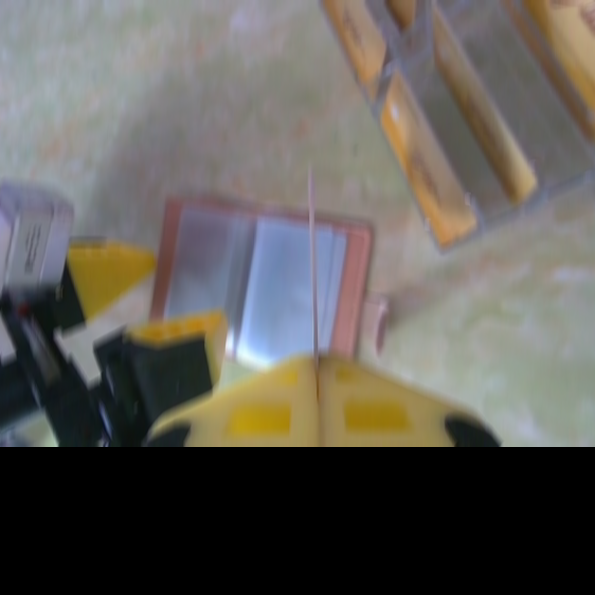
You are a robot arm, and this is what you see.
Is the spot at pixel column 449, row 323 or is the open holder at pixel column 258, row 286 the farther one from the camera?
open holder at pixel column 258, row 286

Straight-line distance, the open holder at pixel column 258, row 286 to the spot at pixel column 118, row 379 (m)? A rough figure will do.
0.11

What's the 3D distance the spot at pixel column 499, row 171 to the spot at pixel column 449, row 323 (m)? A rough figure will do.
0.09

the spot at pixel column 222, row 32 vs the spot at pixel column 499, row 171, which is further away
spot at pixel column 222, row 32

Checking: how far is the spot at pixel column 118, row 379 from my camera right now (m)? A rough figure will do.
0.19

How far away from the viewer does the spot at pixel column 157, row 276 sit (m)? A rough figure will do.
0.34

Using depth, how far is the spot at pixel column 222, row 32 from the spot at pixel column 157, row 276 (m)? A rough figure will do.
0.20

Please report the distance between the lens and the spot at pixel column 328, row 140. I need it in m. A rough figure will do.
0.27

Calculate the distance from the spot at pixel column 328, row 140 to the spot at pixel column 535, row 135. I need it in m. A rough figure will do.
0.12

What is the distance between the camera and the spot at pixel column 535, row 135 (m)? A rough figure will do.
0.21

